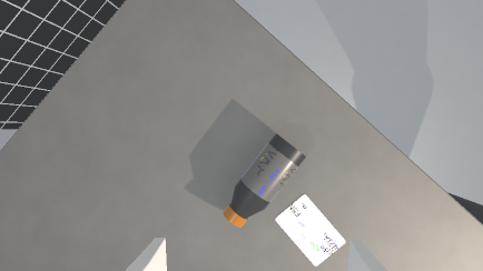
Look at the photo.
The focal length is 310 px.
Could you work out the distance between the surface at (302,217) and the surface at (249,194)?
91 mm
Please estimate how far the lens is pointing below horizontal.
85 deg
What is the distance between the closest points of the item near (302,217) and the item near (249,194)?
29 mm
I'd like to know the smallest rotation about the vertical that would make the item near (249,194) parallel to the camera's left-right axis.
52 deg
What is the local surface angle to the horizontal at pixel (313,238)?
0 deg
